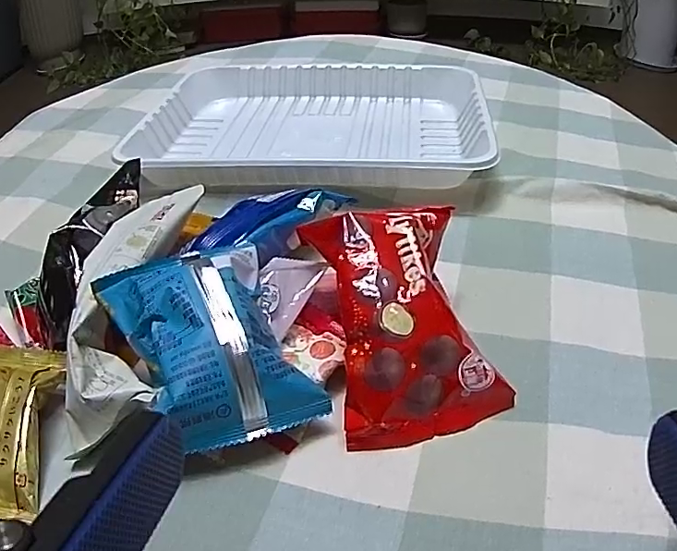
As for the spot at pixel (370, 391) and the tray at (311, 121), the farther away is the tray at (311, 121).
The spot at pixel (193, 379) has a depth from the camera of 213 millimeters.
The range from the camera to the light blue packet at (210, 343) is 217 millimeters.
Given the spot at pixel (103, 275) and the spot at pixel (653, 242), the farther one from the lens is the spot at pixel (653, 242).
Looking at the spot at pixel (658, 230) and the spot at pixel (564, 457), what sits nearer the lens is the spot at pixel (564, 457).
